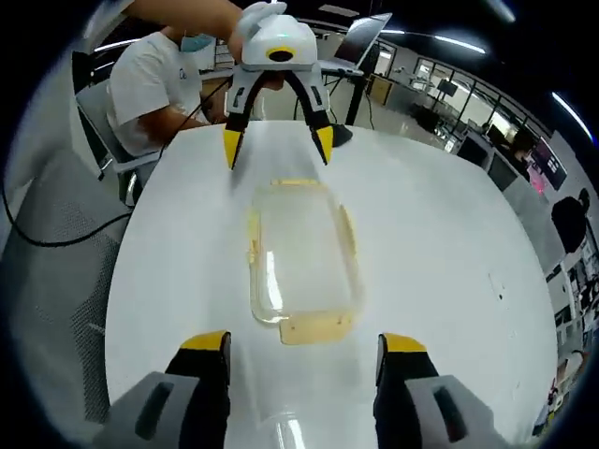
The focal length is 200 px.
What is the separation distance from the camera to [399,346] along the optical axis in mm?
82

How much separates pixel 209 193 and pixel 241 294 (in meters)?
0.153

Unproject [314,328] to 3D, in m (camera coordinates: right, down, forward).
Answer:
(0.013, 0.084, 0.168)

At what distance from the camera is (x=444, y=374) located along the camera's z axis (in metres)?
0.140

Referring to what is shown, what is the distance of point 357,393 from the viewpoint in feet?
0.438

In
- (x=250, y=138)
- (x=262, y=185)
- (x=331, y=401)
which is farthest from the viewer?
(x=250, y=138)

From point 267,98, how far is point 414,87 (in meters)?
3.333

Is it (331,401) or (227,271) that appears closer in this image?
(331,401)

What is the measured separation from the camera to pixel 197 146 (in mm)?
319

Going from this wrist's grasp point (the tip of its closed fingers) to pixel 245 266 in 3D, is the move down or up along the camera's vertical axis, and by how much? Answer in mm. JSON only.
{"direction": "up", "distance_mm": 26}

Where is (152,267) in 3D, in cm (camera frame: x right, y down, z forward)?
(-16.9, 3.3, 17.6)

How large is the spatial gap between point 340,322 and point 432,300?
0.128 meters

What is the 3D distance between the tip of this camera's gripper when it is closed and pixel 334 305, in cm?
6.1

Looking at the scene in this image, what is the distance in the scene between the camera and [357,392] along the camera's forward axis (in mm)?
134

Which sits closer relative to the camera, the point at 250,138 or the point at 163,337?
the point at 163,337

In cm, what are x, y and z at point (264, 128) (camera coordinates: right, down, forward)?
(-7.9, -23.8, 37.9)

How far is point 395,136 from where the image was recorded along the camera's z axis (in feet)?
1.555

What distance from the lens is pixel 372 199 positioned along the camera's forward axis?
0.281 meters

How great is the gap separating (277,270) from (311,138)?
0.974 feet

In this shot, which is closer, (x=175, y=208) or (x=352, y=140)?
(x=175, y=208)

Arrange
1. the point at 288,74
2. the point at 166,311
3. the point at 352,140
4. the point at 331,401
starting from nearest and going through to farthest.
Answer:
1. the point at 331,401
2. the point at 166,311
3. the point at 288,74
4. the point at 352,140

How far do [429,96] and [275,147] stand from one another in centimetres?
487.1

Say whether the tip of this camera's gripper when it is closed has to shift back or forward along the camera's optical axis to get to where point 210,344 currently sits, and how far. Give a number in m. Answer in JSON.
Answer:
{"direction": "back", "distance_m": 0.043}

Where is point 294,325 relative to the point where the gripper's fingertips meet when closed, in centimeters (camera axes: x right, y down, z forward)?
(-1.7, 2.4, 4.0)

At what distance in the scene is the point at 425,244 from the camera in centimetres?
24.5

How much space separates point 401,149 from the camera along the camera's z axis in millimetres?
422

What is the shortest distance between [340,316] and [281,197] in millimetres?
165
